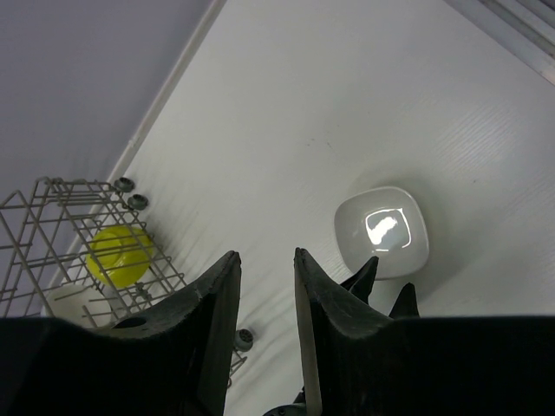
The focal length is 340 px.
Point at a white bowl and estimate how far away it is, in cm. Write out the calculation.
Pixel: (378, 223)
Opposite edges: (367, 192), (395, 276)
Apparent size = sqrt((395 - 367)**2 + (276 - 192)**2) = 89 px
Real size ~ 10.9 cm
Depth = focal length * real size / apparent size = 340 * 10.9 / 89 = 41.6 cm
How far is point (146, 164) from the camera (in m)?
0.645
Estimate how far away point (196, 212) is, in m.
0.586
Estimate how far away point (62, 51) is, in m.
0.458
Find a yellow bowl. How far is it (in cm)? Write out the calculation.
Pixel: (120, 255)
Opposite edges: (111, 280), (128, 226)
Apparent size = sqrt((128 - 111)**2 + (280 - 226)**2) = 57 px
Real size ~ 9.1 cm
Depth = focal length * real size / apparent size = 340 * 9.1 / 57 = 54.3 cm
